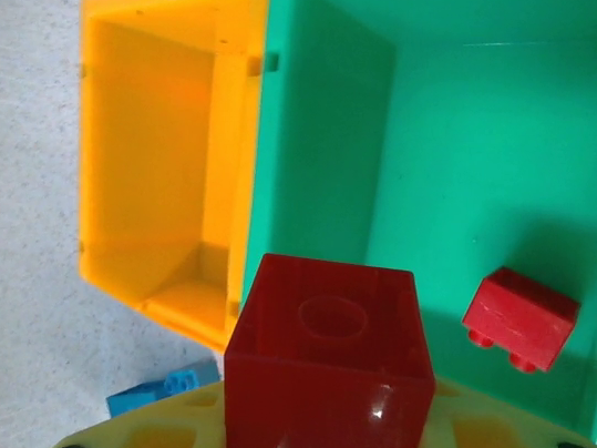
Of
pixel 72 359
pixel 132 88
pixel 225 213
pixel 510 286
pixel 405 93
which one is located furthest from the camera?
pixel 72 359

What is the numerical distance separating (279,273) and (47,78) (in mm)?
414

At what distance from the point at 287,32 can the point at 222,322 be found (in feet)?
0.501

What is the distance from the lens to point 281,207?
0.506ft

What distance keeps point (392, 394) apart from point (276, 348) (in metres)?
0.019

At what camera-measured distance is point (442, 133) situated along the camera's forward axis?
187 mm

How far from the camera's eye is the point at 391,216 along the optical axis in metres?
0.204

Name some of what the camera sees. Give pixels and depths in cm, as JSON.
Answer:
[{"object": "small red plastic brick", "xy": [326, 376], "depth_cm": 6.1}]

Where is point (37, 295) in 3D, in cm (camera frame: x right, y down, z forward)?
(-27.1, 7.4, 45.2)

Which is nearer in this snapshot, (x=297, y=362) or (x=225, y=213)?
(x=297, y=362)

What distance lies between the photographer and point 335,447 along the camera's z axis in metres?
0.066

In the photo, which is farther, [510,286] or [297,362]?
[510,286]

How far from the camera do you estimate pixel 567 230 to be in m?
0.160

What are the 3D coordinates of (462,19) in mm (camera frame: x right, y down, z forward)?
(57, -71, 150)

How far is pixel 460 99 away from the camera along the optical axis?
0.182 meters

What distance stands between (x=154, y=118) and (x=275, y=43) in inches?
4.91

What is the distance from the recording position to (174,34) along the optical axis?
224mm

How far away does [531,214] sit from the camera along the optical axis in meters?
0.168
